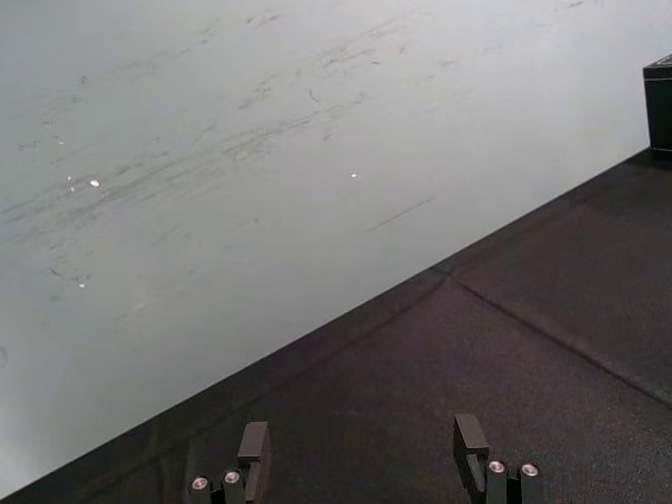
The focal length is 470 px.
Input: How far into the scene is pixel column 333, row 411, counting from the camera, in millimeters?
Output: 434 mm
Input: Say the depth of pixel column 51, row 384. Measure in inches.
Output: 25.2 in
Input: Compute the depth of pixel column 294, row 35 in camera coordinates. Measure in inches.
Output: 23.1 in
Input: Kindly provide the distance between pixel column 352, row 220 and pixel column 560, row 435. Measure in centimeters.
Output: 42.4 cm
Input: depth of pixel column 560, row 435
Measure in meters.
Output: 0.292 m
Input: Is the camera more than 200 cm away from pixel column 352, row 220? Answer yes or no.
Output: no
